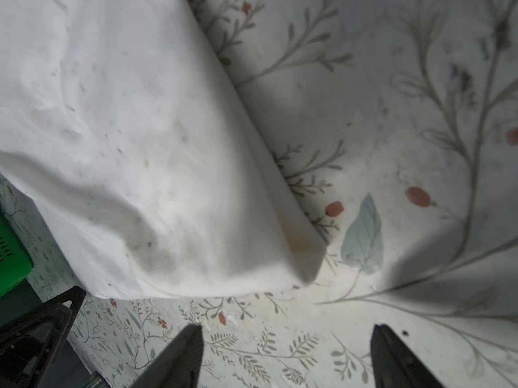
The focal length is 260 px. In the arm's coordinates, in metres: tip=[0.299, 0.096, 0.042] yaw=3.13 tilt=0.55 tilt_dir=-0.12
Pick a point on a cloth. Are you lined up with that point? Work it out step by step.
Cloth: at (102, 108)
Where the gripper would land: (321, 282)
Error right in the picture ≈ -0.119 m
Error up in the picture ≈ 0.069 m
Picture right, in the arm's axes = (cos(yaw), sin(yaw)) = (cos(3.13), sin(3.13)) = (-1.000, 0.012)
Picture up, in the arm's axes = (-sin(yaw), cos(yaw)) = (-0.012, -1.000)
Move = error right * picture right + error up * picture up = -0.119 * (-1.000, 0.012) + 0.069 * (-0.012, -1.000) = (0.118, -0.070) m
Target = tip + move = (0.299, 0.096) + (0.118, -0.070) = (0.417, 0.026) m
Length of the move = sqrt(0.118^2 + (-0.070)^2) = 0.137 m
Lined up (within 0.02 m)? 0.137 >= 0.02, so no
